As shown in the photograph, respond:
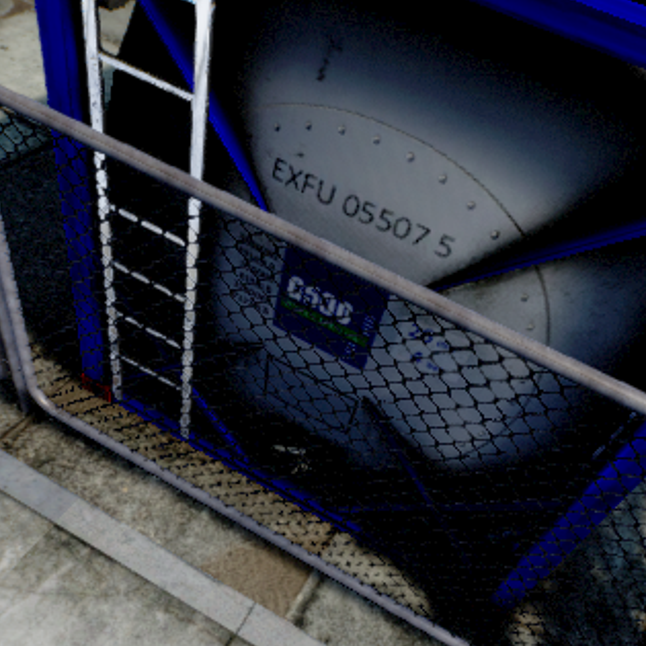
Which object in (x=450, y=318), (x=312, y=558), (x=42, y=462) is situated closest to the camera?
(x=450, y=318)

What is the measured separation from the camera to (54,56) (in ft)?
9.11

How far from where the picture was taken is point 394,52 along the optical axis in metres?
2.27

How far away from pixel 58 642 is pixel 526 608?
2.56 metres

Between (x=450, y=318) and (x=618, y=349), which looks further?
(x=618, y=349)

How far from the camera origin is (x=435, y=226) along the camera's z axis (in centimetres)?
244

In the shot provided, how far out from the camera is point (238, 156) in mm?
2645

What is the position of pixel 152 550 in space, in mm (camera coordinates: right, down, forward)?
(-939, 1273, 3580)

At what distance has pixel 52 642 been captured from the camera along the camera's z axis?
316cm

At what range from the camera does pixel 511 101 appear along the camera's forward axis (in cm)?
218

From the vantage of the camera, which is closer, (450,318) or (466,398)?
(450,318)

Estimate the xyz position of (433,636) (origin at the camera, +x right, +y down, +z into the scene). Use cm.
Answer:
(59, 167, 335)

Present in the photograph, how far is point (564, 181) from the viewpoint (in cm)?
223

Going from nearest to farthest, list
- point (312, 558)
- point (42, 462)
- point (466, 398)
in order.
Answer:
point (466, 398)
point (312, 558)
point (42, 462)

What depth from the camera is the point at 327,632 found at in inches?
135

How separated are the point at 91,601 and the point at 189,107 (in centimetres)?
248

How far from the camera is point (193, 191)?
2.33 m

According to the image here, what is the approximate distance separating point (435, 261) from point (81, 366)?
283 centimetres

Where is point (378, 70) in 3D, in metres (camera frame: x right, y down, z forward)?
(0.19, -0.86, 2.31)

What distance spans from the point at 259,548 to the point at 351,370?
137 cm

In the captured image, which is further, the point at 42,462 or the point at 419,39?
the point at 42,462

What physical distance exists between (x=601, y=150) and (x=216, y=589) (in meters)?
2.83

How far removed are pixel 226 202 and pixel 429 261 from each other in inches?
31.1
